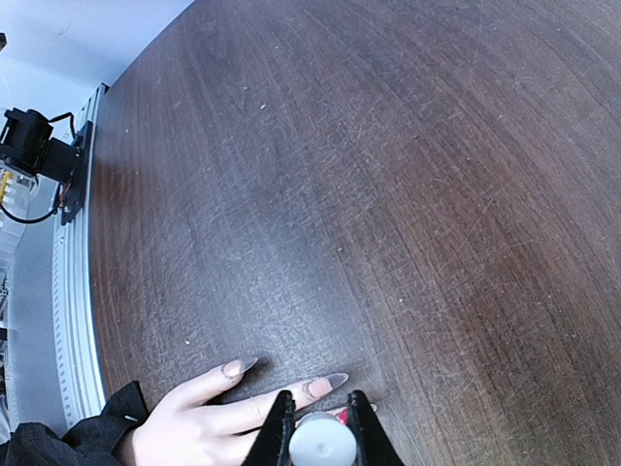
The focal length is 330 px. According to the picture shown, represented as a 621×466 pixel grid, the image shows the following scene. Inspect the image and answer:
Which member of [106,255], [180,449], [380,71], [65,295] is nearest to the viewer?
[180,449]

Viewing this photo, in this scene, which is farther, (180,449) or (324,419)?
(180,449)

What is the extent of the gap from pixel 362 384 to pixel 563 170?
0.519 feet

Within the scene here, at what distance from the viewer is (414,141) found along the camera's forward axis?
0.19 metres

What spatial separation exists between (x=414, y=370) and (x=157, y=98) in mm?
405

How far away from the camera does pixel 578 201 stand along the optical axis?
13.2 cm

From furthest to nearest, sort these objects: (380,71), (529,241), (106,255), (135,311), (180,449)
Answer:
(106,255) → (135,311) → (380,71) → (180,449) → (529,241)

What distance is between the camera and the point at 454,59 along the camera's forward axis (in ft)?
0.61

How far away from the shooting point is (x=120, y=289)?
28.7cm

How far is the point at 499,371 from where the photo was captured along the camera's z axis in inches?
5.18

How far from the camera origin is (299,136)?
0.750ft

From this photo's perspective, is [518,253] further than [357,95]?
No

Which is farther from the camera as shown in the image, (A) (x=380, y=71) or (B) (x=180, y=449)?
(A) (x=380, y=71)

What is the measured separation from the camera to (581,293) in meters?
0.12

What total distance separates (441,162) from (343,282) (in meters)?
0.09

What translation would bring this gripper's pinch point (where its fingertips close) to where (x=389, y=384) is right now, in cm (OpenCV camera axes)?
(3.7, 2.5, 6.3)

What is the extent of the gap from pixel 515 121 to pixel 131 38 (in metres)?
0.61

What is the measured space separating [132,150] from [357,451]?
15.81 inches

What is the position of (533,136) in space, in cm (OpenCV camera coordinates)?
(12.2, -5.3, 15.2)

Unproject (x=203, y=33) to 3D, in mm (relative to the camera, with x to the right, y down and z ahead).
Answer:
(-147, -260, 364)

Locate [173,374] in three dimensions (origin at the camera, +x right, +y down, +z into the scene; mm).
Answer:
(-111, 112, 225)

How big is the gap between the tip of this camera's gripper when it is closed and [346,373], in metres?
0.08

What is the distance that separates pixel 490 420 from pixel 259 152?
22.9 centimetres

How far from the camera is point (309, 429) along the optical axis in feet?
0.23

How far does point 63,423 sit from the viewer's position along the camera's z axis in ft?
0.96

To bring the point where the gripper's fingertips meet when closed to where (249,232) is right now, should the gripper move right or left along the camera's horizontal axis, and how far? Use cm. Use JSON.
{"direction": "left", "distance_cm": 4.7}

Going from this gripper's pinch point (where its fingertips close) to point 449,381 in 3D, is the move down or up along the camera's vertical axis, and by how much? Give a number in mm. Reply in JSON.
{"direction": "down", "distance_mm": 19}
